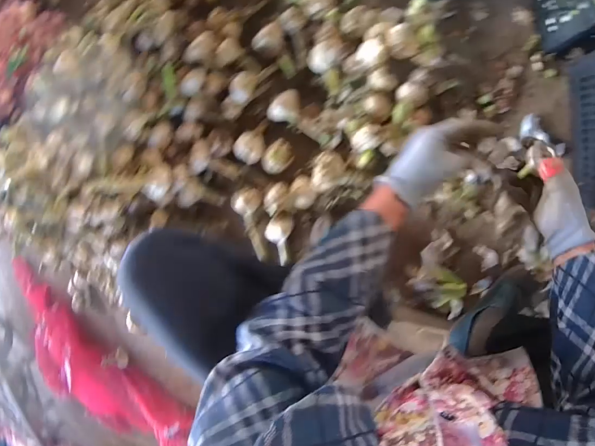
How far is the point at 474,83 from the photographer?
0.52m

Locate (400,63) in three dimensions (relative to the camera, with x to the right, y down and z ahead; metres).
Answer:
(0.170, -0.286, 0.531)

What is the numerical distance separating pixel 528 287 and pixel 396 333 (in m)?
0.29

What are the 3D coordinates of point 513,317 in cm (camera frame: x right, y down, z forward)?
(38.8, 18.3, 51.2)

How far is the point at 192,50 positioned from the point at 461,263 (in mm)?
687

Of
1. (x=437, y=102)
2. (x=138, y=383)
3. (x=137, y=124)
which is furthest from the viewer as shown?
(x=138, y=383)

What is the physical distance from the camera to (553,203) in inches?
11.88

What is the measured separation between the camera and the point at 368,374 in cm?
40.5

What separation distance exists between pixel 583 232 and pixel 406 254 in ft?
1.25

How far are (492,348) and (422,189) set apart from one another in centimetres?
37.6

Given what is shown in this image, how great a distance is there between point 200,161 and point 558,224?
63.6 centimetres

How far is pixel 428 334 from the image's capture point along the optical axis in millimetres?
658

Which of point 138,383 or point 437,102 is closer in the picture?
point 437,102

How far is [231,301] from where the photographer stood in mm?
388

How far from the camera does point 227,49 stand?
24.72 inches

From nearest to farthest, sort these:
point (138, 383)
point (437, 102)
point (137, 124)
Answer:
point (437, 102) < point (137, 124) < point (138, 383)

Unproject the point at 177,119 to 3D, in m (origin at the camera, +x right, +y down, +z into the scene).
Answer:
(-0.264, -0.210, 0.661)

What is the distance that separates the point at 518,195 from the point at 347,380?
0.33 metres

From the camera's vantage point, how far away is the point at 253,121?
0.66 m

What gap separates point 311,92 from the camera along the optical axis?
2.095 ft

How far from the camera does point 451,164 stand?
1.105 ft

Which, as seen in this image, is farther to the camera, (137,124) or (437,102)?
(137,124)
